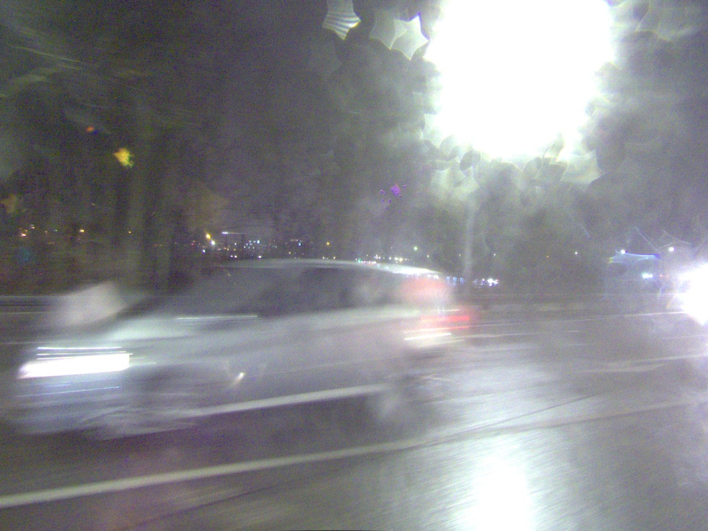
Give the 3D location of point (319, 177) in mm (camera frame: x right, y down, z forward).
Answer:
(-1695, -4075, 20932)

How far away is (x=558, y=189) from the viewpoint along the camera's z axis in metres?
19.9

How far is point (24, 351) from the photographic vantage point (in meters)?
7.08

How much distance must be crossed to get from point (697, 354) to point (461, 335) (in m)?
6.50

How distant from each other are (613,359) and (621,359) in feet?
0.92

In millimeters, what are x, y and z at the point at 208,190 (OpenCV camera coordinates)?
(-5987, -2953, 17670)

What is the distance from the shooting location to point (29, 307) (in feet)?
28.4

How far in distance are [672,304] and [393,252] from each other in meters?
14.5

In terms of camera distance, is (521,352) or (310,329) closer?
(310,329)

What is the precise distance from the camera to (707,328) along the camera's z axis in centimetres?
1259

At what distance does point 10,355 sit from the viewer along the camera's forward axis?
828 centimetres

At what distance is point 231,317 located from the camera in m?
4.06

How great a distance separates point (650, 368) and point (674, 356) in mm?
1658

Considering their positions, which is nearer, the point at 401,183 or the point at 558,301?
the point at 558,301

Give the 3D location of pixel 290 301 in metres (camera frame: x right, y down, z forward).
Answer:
(-0.75, 0.41, 5.08)

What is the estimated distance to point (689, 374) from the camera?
6.87 m

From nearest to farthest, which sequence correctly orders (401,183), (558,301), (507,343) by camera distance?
(507,343), (558,301), (401,183)

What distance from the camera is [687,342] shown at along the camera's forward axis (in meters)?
10.2

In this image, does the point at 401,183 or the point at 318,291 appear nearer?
the point at 318,291

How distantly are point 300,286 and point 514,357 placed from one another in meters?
4.57

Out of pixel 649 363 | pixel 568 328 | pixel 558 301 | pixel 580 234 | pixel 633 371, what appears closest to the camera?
pixel 633 371

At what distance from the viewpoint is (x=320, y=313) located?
4.39 meters

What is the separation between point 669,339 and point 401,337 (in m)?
9.29
